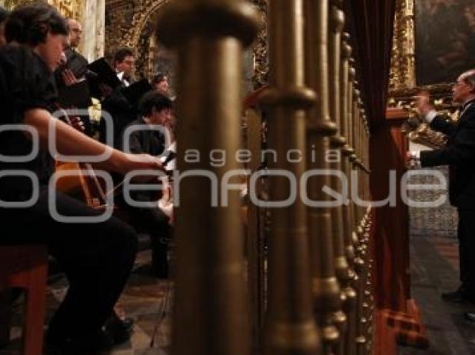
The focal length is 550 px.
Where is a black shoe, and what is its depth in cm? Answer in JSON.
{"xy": [79, 344], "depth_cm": 229.7}
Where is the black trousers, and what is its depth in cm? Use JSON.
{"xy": [66, 243], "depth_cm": 200.1}
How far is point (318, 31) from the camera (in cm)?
101.3
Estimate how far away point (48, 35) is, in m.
2.15
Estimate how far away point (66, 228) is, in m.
1.99
